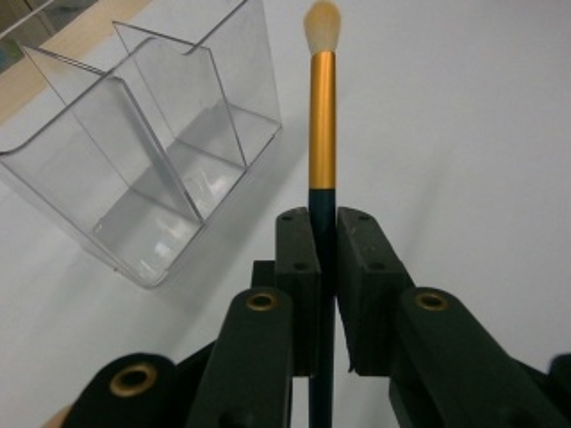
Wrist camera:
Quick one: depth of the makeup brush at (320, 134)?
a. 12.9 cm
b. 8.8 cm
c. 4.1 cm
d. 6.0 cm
b

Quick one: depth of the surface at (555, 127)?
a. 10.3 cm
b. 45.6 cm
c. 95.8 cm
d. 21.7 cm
d

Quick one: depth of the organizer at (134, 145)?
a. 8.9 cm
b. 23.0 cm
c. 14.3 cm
c

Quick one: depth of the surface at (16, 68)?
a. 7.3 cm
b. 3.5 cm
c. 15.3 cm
c

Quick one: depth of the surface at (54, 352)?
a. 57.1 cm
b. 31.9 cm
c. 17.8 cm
c

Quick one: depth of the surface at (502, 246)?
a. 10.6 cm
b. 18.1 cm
b

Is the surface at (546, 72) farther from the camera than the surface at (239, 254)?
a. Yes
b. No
a

